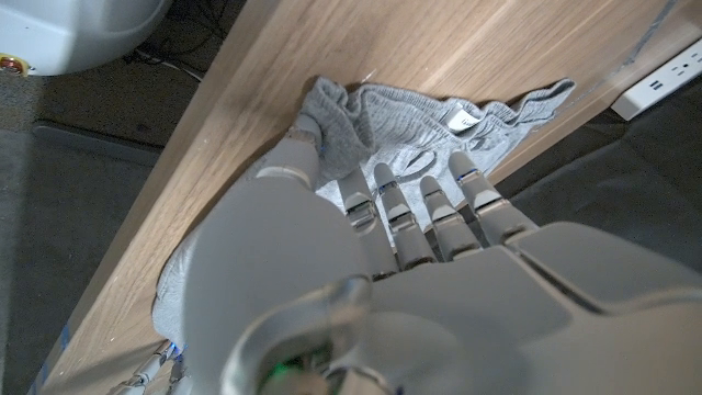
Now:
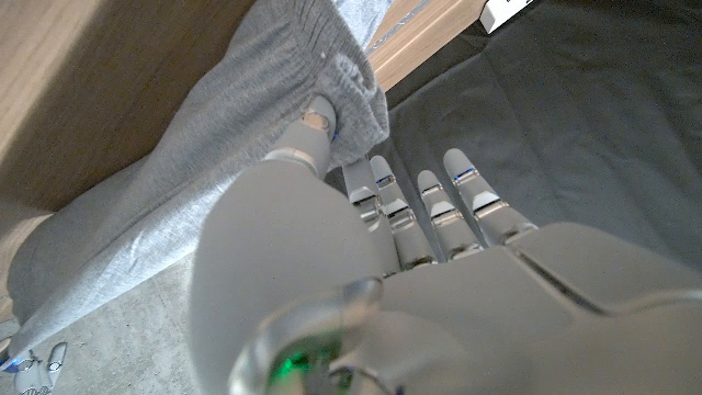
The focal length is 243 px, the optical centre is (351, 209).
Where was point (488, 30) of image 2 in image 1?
[626, 117]
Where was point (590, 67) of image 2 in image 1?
out of view
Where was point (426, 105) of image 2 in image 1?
[550, 197]
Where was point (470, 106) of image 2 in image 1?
[614, 197]
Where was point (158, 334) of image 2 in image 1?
out of view
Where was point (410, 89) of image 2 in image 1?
[527, 181]
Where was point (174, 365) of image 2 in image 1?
out of view
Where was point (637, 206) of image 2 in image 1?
out of view
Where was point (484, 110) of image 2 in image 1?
[638, 201]
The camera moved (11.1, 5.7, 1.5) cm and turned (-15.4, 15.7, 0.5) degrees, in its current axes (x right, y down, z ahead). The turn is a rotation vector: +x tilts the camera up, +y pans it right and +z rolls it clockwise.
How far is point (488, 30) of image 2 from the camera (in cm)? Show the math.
In image 1: (626, 117)
Lens distortion: small, but non-square pixels can throw off triangulation
Estimated depth ≈ 59.5 cm
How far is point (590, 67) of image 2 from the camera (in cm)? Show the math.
In image 1: out of view, so can't triangulate
Estimated depth ≈ 55.7 cm
